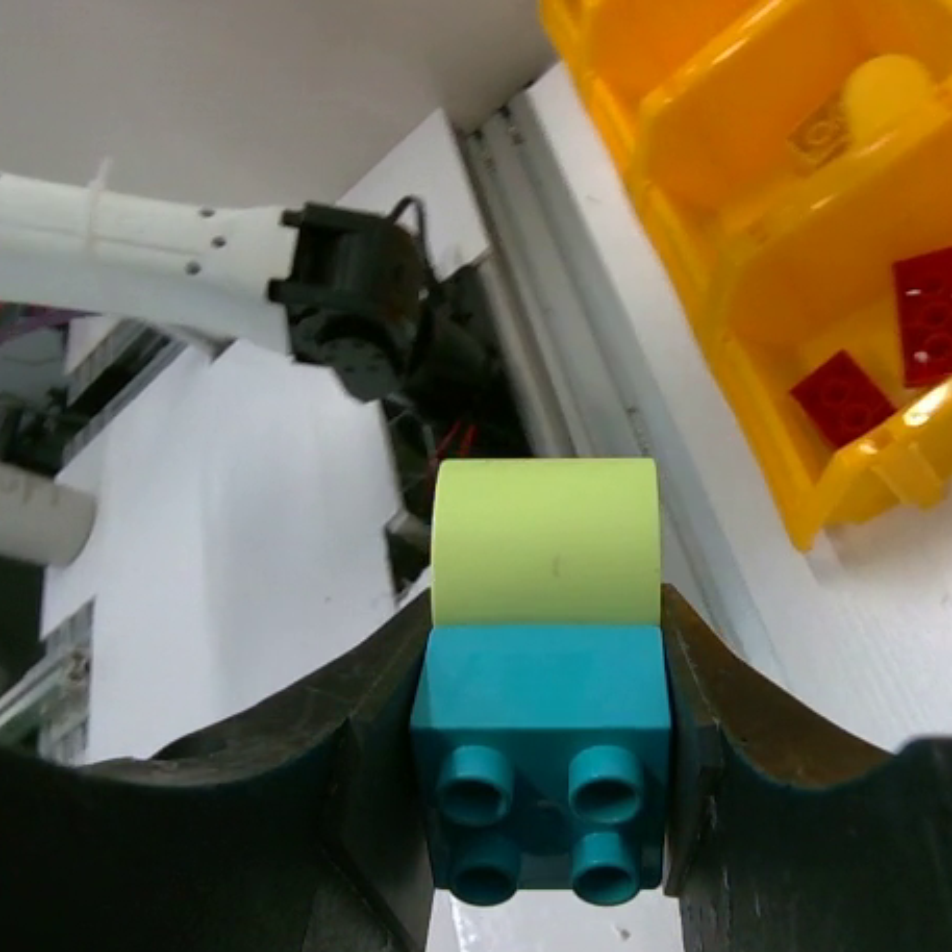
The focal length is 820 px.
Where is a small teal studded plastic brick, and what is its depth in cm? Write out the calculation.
Position in the image: (540, 803)
Edge pixels: (540, 628), (540, 888)
Apparent size = 888 − 628 = 260 px
True size ≈ 3.4 cm
Distance from the camera = focal length × true size ÷ apparent size = 820 × 3.4 ÷ 260 = 10.7 cm
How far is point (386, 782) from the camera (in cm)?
9.0
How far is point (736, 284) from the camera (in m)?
0.36
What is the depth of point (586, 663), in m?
0.10
